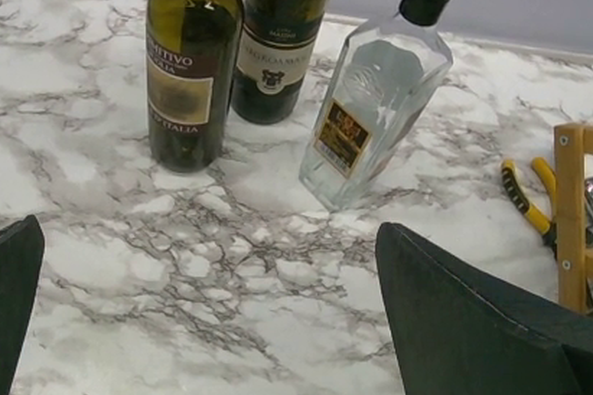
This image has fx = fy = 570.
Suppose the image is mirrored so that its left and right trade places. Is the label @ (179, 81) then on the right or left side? right
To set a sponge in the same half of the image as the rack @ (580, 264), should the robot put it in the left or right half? right
